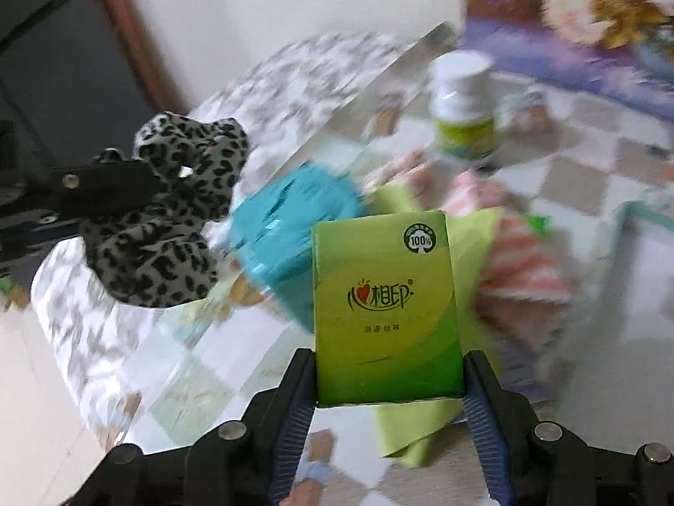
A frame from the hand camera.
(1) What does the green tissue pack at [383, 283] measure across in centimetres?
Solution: 4.3 centimetres.
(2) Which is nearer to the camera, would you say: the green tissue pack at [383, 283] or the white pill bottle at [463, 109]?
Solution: The green tissue pack.
